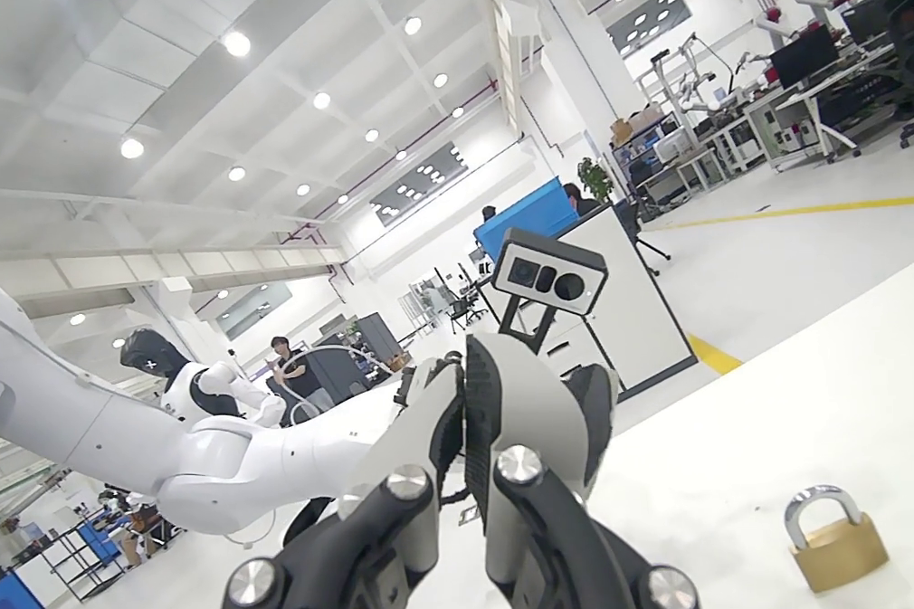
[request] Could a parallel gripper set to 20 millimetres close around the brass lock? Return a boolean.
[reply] False
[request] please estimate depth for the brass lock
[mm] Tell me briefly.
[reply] The camera is 221 millimetres from the brass lock.
